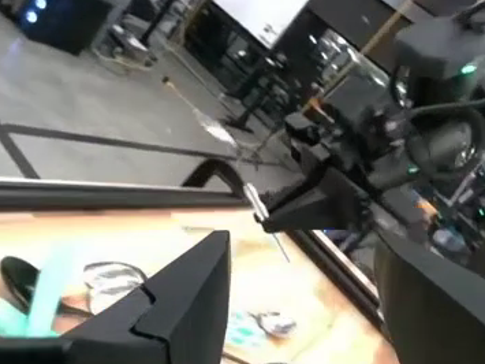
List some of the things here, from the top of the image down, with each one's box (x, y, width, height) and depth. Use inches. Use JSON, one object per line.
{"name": "turquoise plastic utensil", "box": [25, 248, 50, 89], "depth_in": 12.5}
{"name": "black spoon", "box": [0, 256, 92, 61], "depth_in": 12.0}
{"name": "metal spoon", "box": [83, 261, 65, 54], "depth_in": 15.1}
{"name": "metal spoon", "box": [251, 312, 45, 27], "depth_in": 20.4}

